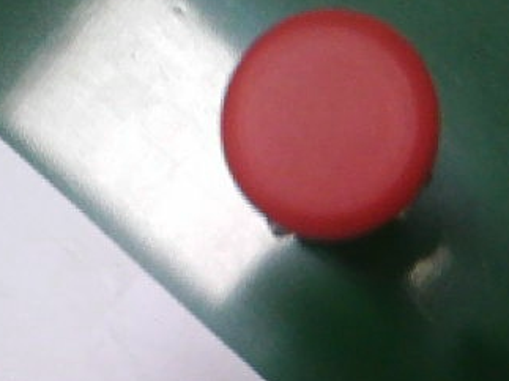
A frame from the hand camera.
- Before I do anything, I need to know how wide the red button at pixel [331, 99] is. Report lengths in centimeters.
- 2.9 cm
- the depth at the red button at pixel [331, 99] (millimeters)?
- 104 mm
